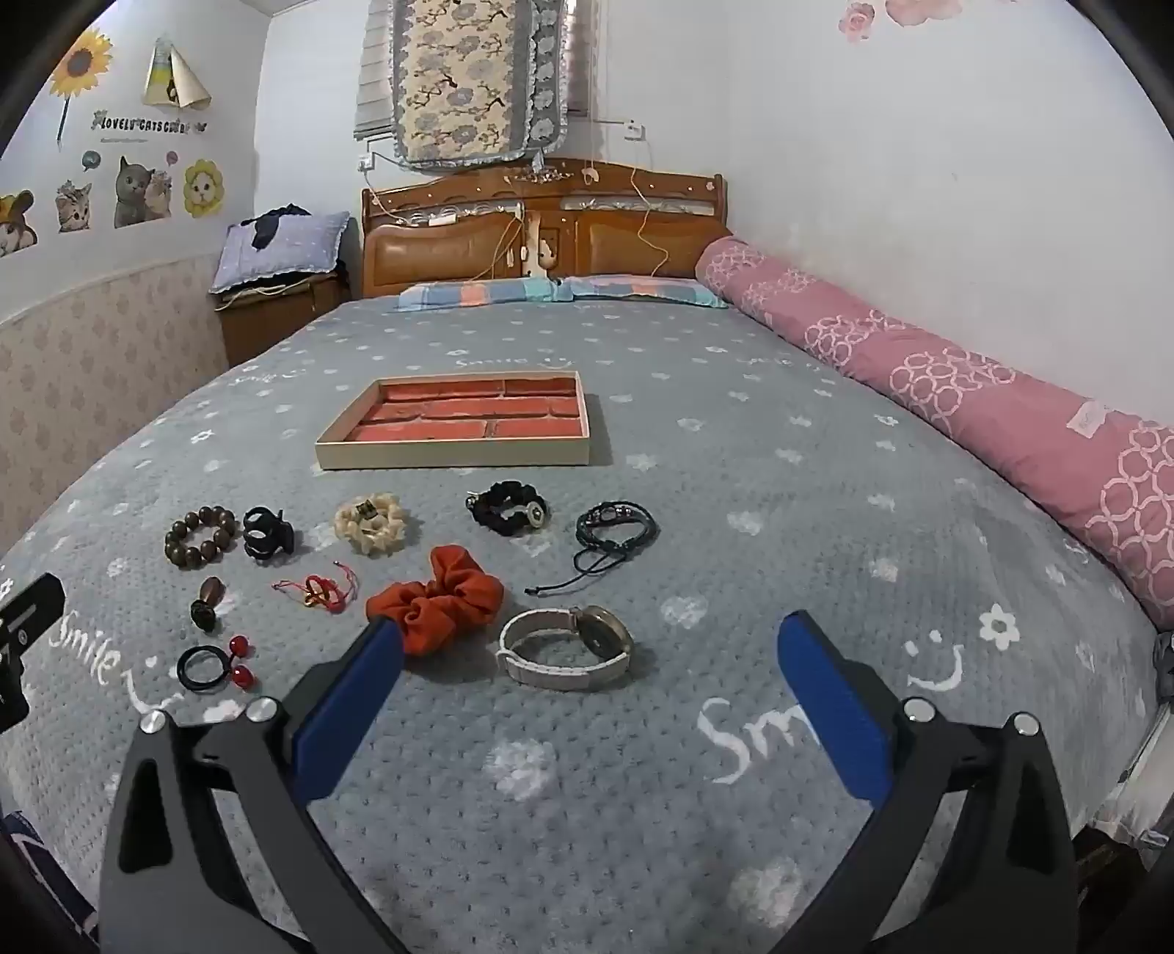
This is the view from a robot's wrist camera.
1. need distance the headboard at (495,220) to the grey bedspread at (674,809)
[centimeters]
213
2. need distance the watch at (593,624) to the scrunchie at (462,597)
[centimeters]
9
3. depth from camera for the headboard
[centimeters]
176
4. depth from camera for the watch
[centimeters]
27
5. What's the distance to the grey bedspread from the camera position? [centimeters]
18
